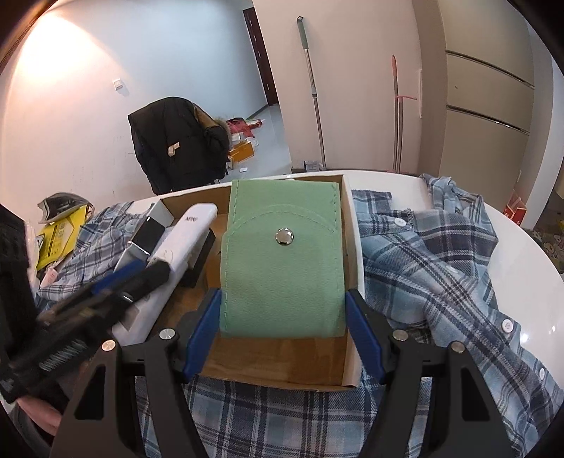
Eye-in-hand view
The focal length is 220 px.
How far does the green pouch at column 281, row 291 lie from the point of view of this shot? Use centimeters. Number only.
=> 11.7
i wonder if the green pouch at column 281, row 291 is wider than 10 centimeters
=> No.
